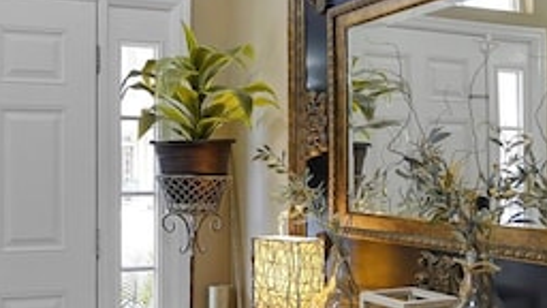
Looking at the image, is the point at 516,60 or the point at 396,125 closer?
the point at 516,60

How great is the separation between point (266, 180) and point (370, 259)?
2.52 feet

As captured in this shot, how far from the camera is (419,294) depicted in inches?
69.4

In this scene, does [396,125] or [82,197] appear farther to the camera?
[82,197]

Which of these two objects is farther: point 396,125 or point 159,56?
point 159,56

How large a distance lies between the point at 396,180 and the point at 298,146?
0.51 metres

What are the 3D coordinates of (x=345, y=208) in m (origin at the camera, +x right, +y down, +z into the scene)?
(0.22, 0.18, 2.22)

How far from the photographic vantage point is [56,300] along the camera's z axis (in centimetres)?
268

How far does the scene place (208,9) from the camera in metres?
3.04

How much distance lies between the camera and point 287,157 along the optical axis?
8.47ft

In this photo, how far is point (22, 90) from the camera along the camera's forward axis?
2.62m

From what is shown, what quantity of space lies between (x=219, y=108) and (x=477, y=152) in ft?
3.47

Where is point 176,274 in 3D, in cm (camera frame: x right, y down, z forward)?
(-44, 54, 294)

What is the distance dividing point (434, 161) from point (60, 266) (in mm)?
1686

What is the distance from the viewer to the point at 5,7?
259 centimetres

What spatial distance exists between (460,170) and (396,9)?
0.52 meters

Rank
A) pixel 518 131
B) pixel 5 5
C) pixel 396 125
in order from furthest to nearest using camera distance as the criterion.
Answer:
pixel 5 5
pixel 396 125
pixel 518 131

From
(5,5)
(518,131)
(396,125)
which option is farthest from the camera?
(5,5)

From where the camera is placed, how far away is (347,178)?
2222 mm

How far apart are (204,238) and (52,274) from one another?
27.4 inches

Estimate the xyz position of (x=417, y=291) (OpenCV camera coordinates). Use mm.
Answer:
(352, 351, 1784)

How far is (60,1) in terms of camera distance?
2.70 m

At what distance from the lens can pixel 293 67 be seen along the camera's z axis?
2.51 m
